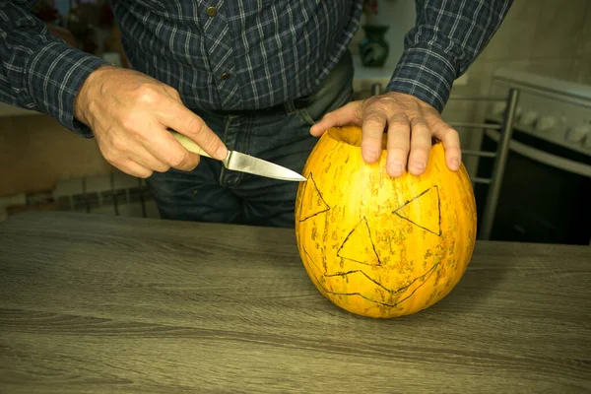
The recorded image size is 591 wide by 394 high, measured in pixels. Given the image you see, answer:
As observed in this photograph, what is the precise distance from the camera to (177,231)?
937mm

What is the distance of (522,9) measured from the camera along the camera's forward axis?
6.07 ft

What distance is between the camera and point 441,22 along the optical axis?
2.77 feet

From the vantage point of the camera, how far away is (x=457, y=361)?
589 mm

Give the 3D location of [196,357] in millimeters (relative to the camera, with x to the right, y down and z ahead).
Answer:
(-125, 203, 599)

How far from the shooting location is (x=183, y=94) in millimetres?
963

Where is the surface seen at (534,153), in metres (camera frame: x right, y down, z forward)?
(0.79, -0.14, 1.56)

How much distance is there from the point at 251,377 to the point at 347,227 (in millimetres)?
221

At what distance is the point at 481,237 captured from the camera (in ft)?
5.07

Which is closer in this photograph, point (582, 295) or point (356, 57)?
point (582, 295)

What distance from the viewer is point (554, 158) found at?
1514 mm

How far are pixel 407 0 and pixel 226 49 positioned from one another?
1360mm

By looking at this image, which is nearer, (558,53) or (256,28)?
(256,28)

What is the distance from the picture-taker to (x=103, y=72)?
725mm

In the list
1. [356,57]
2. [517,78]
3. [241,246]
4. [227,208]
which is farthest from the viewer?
[356,57]

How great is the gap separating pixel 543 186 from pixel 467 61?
0.96 m

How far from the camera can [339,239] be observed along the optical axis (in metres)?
0.63

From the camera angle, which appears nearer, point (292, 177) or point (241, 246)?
point (292, 177)

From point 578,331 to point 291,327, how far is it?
1.29ft

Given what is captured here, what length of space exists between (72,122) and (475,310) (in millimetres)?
714

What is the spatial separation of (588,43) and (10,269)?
220 centimetres

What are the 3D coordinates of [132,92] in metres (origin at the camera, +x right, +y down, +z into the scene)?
(-0.23, -0.15, 0.65)

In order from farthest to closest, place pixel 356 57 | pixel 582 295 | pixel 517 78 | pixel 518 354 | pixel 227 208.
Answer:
pixel 356 57 > pixel 517 78 > pixel 227 208 > pixel 582 295 > pixel 518 354
